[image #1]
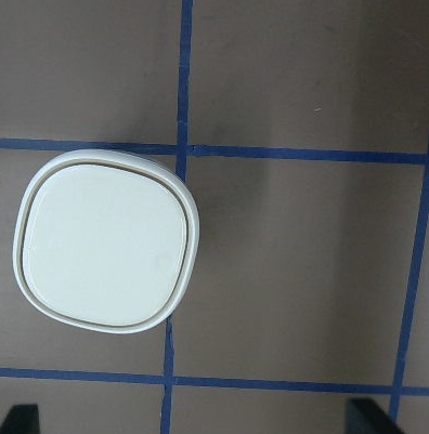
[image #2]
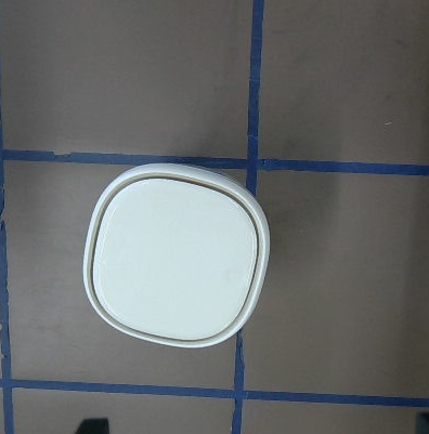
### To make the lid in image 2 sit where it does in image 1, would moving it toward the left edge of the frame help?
yes

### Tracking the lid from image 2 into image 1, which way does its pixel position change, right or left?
left

